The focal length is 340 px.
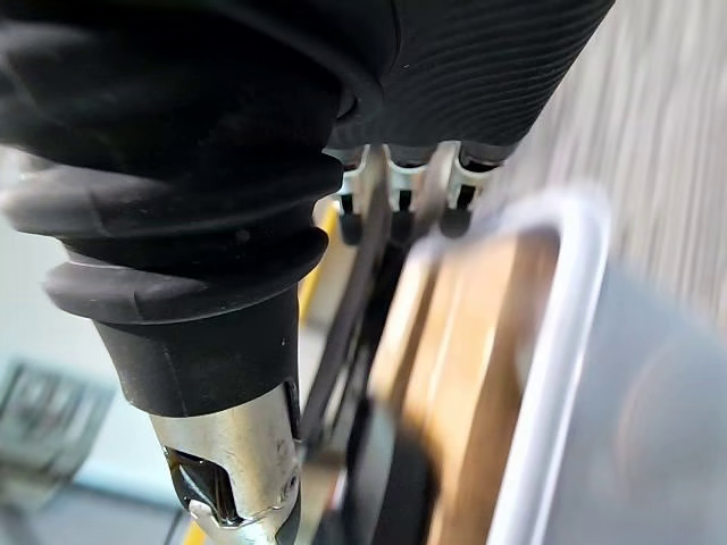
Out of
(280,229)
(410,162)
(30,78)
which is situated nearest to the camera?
(30,78)

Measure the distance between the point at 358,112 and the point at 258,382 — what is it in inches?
2.62

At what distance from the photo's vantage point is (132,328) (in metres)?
0.071

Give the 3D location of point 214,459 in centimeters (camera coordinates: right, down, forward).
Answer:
(-3.6, 4.4, 8.8)

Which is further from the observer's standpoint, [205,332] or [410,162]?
[410,162]

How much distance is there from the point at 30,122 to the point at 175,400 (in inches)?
2.38

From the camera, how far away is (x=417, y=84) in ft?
0.257

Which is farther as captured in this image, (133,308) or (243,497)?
(243,497)

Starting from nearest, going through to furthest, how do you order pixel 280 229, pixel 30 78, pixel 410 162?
pixel 30 78 < pixel 280 229 < pixel 410 162

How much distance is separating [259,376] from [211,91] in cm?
6.3

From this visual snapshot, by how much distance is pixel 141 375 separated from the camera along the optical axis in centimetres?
7.7

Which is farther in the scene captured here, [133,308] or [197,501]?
[197,501]

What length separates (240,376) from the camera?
83mm

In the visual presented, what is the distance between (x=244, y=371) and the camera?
0.083 metres

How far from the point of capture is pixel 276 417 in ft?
0.309

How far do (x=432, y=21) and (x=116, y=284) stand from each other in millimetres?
75

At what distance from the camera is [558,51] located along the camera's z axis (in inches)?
2.91

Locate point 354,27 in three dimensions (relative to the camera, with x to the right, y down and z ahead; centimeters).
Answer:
(0.0, -4.0, 5.3)

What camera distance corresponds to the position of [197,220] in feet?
0.175

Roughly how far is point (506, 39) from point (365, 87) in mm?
34

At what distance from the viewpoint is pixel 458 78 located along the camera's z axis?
7.8 cm

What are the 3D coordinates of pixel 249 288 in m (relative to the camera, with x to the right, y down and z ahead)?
(-0.020, 0.000, 0.066)

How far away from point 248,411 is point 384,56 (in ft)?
0.277
